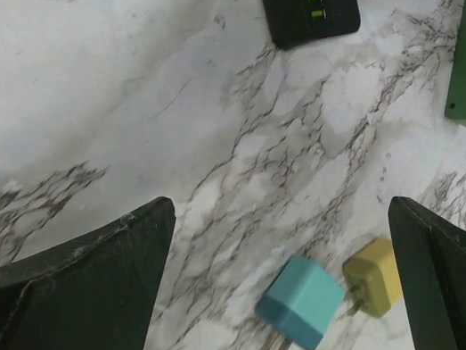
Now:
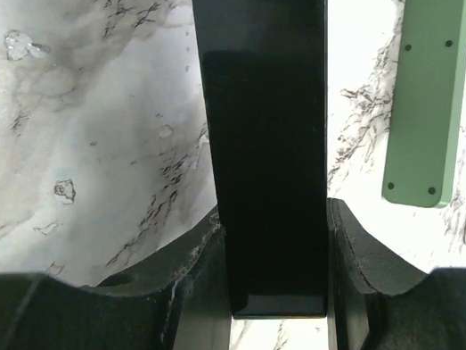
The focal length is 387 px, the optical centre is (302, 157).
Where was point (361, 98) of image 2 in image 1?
[425, 27]
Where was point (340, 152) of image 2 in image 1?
[404, 63]
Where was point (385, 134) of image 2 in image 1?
[448, 64]
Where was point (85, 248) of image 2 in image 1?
[227, 59]
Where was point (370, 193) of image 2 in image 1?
[432, 108]
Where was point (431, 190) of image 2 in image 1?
out of view
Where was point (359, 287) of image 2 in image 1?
on the gripper
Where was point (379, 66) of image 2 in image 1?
[443, 6]
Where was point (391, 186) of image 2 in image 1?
[452, 105]
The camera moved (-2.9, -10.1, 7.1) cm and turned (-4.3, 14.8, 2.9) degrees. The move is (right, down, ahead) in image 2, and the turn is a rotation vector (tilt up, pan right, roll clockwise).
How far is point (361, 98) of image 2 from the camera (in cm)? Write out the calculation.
Same point in image 1: (425, 27)
Lens distortion: small
Without the rotation = (425, 27) rotated by (4.3, -14.8, -2.9) degrees = (316, -3)
Disparity in y = -3 - 98 = -101 px
Pixels from centre = -3 - 157 = -160 px
Depth = (focal length * move down - pixels from centre * move ahead) / disparity = (387 * (-10.1) - (-160) * 7.1) / (-101) = (-3908.7 - (-1136)) / (-101) = -2772.7 / (-101) = 27.5 cm
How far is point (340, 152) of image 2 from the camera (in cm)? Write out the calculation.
Same point in image 1: (404, 63)
Lens distortion: small
Without the rotation = (404, 63) rotated by (4.3, -14.8, -2.9) degrees = (297, 33)
Disparity in y = 33 - 152 = -119 px
Pixels from centre = 33 - 157 = -124 px
Depth = (focal length * move down - pixels from centre * move ahead) / disparity = (387 * (-10.1) - (-124) * 7.1) / (-119) = (-3908.7 - (-880.4)) / (-119) = -3028.3 / (-119) = 25.4 cm
